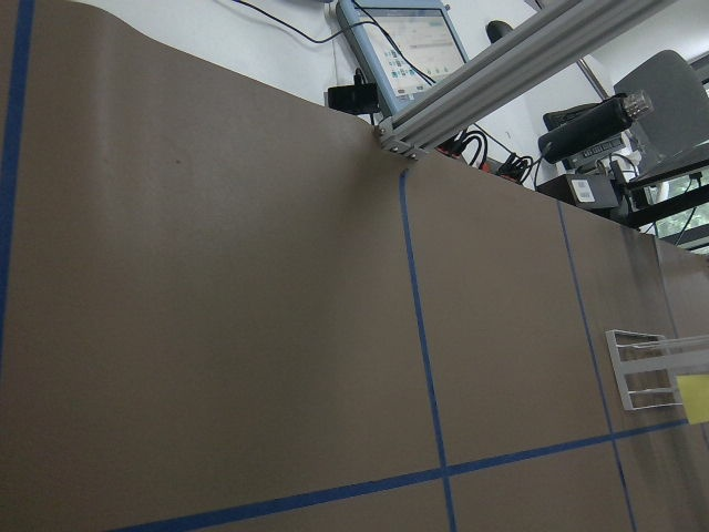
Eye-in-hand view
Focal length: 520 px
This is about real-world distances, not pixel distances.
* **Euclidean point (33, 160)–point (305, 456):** 0.31 meters
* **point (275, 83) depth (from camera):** 0.69 meters
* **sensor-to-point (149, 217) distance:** 0.41 meters
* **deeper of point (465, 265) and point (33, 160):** Point (465, 265)
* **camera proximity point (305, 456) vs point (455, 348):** Point (305, 456)
